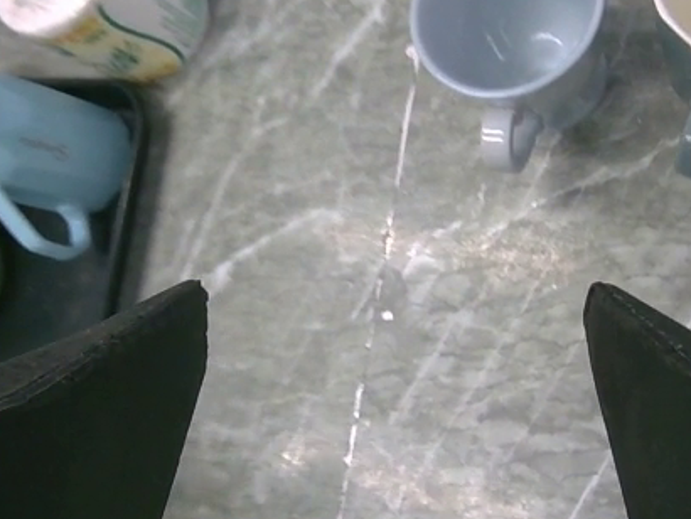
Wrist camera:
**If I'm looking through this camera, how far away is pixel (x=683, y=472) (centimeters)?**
9.2 cm.

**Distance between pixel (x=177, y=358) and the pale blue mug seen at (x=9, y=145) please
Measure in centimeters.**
34.1 cm.

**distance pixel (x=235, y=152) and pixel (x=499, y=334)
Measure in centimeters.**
21.5 cm.

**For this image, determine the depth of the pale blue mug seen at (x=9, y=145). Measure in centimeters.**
41.9 cm.

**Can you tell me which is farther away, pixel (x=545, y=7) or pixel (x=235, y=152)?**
Pixel (x=235, y=152).

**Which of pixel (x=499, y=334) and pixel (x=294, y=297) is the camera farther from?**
Pixel (x=294, y=297).

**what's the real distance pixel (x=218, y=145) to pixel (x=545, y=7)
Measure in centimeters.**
24.0 cm.

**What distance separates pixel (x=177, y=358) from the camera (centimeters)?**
13.7 cm.

